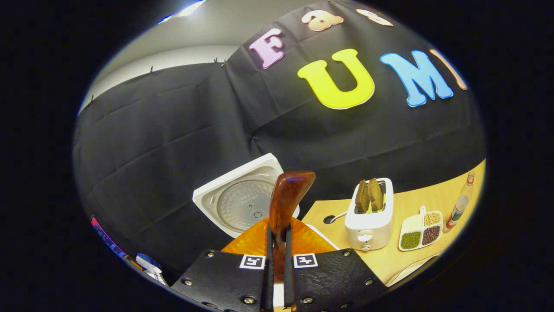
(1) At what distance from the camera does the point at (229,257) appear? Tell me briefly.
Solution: Depth: 6.1 centimeters.
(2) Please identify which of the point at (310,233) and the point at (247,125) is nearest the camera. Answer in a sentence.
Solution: It looks like the point at (310,233) is nearer.
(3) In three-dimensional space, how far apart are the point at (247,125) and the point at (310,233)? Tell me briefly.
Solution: 92.3 centimeters or so.
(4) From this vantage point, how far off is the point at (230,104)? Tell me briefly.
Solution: Approximately 88.1 centimeters.
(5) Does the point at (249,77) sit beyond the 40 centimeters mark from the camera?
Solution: Yes.
